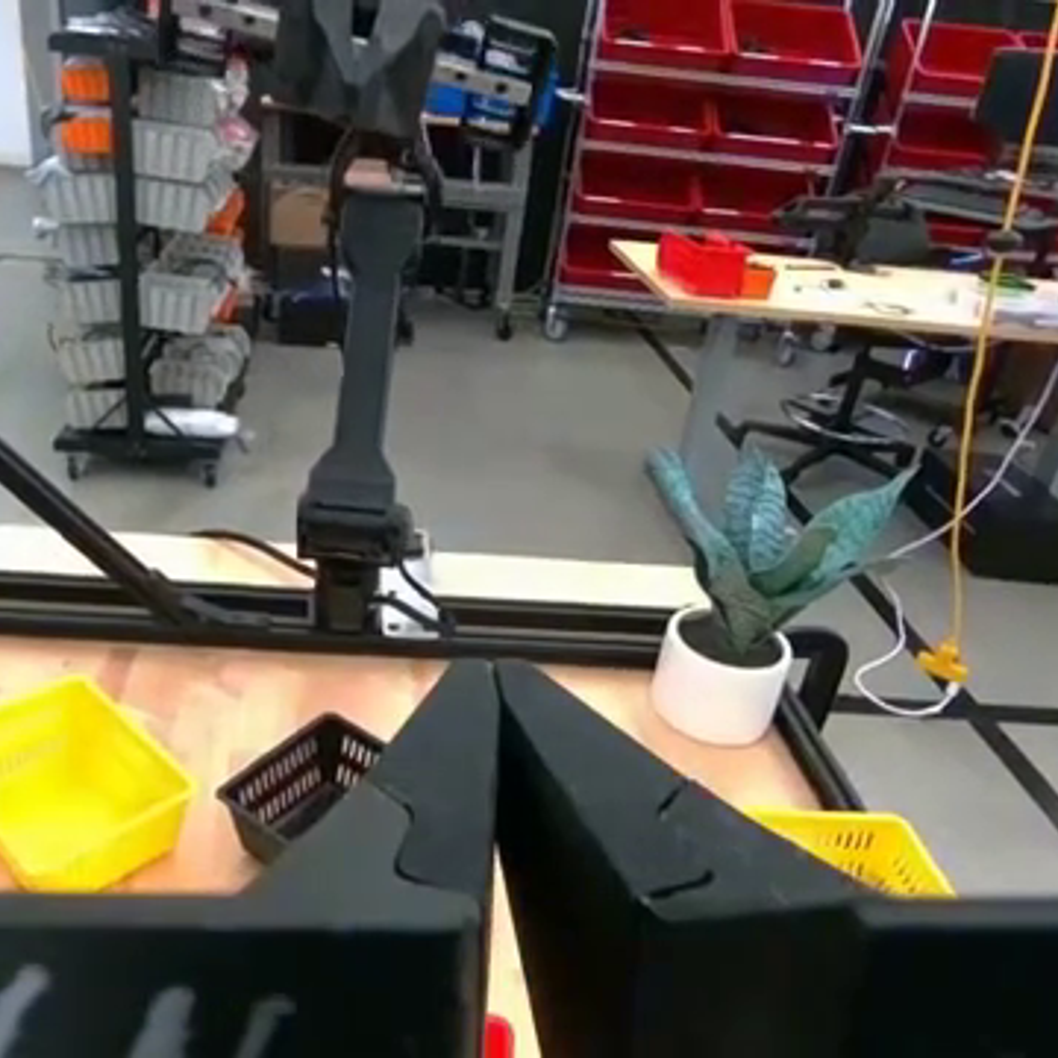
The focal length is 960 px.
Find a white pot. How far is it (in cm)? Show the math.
Location: (715, 700)
Edges: (658, 657), (777, 700)
Apparent span = √((777 − 658)² + (700 − 657)²) = 127 px
Physical span ≈ 9.4 cm
Depth = focal length × physical span ÷ apparent span = 960 × 9.4 ÷ 127 = 71.1 cm
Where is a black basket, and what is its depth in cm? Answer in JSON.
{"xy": [283, 792], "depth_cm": 64.2}
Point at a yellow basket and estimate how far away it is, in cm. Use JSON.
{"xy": [74, 789], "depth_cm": 65.5}
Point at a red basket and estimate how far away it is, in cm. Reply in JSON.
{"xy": [797, 45], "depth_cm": 391.0}
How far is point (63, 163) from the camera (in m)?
2.453
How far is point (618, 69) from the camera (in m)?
3.881
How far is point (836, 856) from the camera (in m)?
0.620
